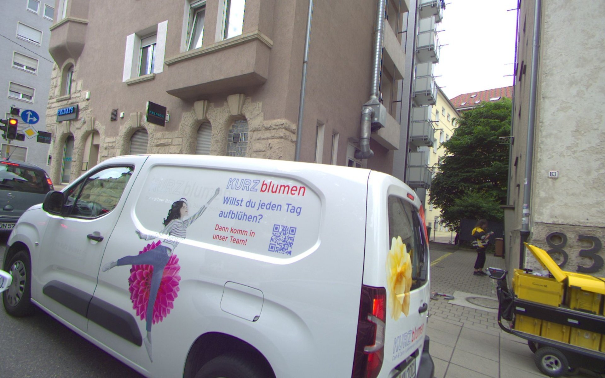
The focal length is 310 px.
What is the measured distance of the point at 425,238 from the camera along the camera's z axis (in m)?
2.10

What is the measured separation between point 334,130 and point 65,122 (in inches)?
500

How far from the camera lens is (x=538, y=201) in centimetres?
488

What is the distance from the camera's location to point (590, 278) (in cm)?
393

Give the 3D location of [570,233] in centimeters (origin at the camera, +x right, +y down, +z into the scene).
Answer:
(394, 52, 461)

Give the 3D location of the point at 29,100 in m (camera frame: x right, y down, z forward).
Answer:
(-27.81, -9.49, 31.52)

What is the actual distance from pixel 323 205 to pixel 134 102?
12.1 metres

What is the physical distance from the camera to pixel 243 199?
77.8 inches

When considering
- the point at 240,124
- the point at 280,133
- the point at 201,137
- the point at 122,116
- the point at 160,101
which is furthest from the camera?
the point at 122,116

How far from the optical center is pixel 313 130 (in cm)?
871

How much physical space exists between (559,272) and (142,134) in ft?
40.4

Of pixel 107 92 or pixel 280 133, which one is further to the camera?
pixel 107 92

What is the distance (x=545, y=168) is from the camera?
4.85 metres

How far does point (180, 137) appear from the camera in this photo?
9828mm

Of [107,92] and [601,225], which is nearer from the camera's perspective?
[601,225]

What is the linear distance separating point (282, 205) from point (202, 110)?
846 cm

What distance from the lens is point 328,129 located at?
9.46 metres

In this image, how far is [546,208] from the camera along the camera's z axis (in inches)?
189

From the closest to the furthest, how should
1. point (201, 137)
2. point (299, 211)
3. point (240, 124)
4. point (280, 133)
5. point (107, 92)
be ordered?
1. point (299, 211)
2. point (280, 133)
3. point (240, 124)
4. point (201, 137)
5. point (107, 92)

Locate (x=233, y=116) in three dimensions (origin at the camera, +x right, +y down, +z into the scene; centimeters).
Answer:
(-197, -219, 873)

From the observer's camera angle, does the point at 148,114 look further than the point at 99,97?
No

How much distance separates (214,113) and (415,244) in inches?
323

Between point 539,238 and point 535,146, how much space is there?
1674mm
